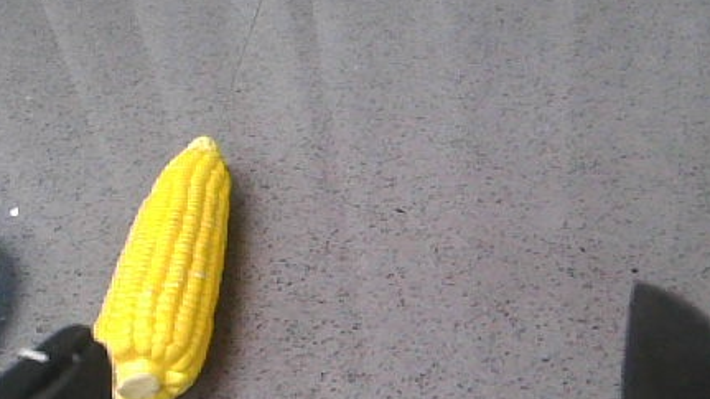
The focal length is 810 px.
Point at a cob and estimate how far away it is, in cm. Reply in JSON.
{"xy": [155, 319], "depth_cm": 34.0}
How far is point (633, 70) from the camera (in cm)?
54.4
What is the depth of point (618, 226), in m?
0.42
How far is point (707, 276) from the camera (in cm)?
38.5
